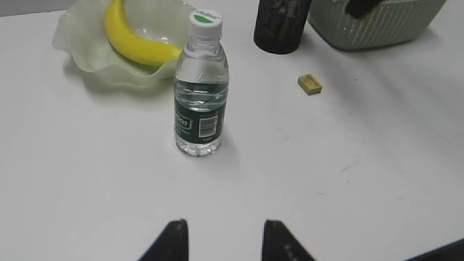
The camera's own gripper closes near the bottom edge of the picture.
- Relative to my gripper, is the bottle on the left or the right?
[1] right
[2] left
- [2] left
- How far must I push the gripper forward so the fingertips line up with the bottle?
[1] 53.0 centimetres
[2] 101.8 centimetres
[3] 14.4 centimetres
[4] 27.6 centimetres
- [4] 27.6 centimetres
